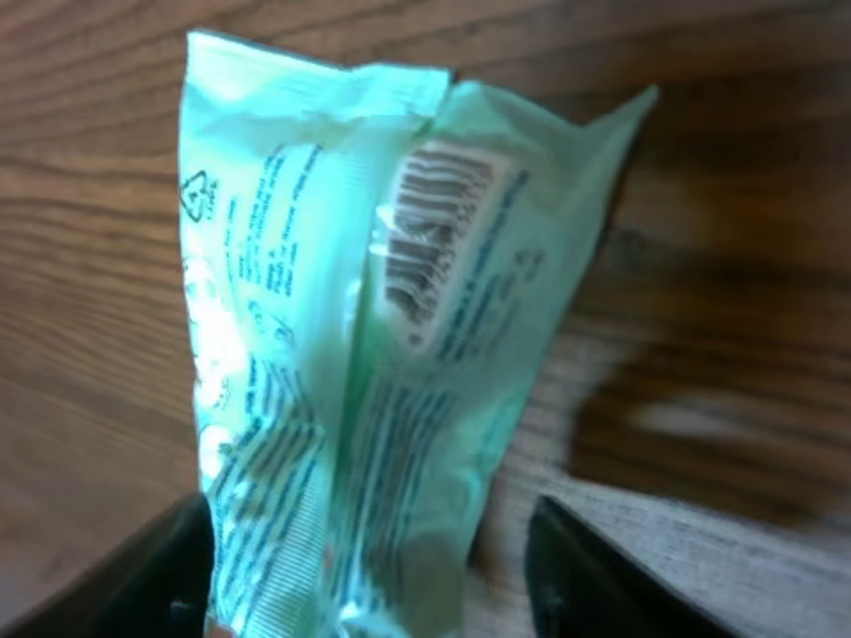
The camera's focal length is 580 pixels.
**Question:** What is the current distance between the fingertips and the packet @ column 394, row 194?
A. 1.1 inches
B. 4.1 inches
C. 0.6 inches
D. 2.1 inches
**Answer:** D.

